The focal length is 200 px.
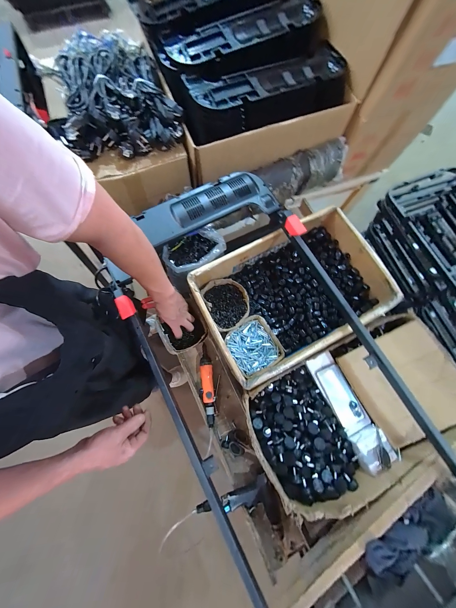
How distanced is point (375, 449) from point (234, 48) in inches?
46.18

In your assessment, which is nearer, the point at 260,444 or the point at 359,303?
the point at 260,444

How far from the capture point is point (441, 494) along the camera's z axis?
479 millimetres

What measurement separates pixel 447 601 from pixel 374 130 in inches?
48.28

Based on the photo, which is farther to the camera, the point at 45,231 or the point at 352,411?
the point at 352,411

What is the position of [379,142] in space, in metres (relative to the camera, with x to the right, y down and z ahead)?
(0.546, -0.583, 0.738)

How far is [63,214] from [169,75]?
2.188 ft

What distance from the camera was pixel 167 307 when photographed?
1.881ft

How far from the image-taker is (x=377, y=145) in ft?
2.446

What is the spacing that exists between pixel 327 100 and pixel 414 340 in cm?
73.2

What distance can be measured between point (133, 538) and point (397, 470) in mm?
1270

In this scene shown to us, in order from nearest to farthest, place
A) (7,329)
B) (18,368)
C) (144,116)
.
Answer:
(7,329), (18,368), (144,116)

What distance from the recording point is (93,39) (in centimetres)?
65.5

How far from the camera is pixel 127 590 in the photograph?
2.893 ft

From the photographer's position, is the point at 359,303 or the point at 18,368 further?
the point at 359,303

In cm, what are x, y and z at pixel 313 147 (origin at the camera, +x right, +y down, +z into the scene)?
(28.6, -52.3, 68.4)

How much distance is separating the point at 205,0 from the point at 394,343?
116.3 cm

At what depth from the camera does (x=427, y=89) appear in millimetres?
596

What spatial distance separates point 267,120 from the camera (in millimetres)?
581

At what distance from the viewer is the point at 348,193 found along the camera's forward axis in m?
1.005

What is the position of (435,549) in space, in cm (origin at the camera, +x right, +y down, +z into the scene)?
(42.9, 50.7, 42.3)

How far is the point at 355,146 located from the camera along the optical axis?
0.720 meters

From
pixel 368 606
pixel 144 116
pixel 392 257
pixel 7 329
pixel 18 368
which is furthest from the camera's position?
pixel 392 257
